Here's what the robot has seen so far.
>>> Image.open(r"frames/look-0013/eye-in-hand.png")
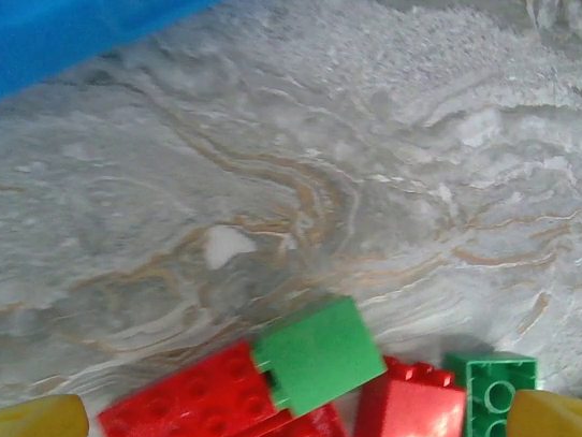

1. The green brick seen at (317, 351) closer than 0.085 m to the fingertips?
yes
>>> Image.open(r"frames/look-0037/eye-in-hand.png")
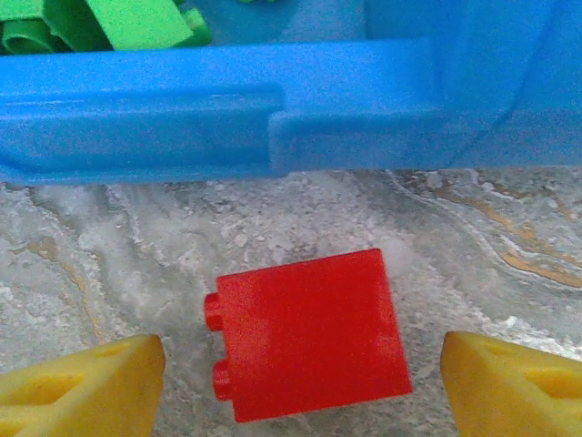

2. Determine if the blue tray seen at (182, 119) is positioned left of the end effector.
yes
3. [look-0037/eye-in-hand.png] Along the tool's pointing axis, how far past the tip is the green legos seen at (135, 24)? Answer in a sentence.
The green legos seen at (135, 24) is 0.033 m ahead.
